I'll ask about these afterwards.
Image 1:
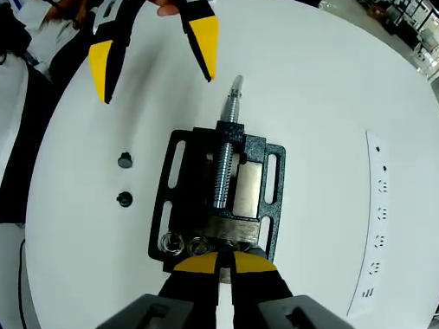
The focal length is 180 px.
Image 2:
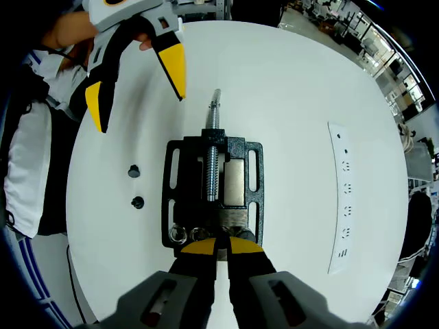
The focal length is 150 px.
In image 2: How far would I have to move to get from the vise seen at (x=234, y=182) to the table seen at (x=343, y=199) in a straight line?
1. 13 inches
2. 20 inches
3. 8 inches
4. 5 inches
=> 3.
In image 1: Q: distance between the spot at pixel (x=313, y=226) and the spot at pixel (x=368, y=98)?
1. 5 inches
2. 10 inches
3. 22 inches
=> 2.
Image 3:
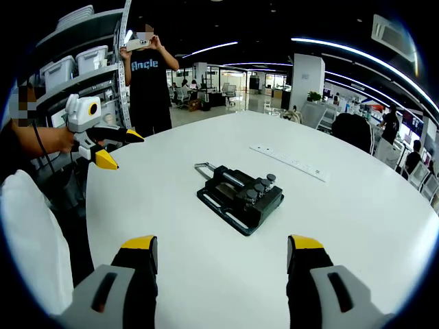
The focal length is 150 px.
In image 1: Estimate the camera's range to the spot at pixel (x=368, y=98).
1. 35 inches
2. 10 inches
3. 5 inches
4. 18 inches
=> 2.
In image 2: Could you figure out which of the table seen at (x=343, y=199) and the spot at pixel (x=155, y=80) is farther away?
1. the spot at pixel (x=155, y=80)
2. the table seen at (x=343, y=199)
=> 1.
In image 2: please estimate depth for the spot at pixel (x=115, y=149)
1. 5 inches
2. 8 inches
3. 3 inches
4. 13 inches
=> 2.
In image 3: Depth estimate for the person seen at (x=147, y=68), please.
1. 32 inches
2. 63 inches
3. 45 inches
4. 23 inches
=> 1.
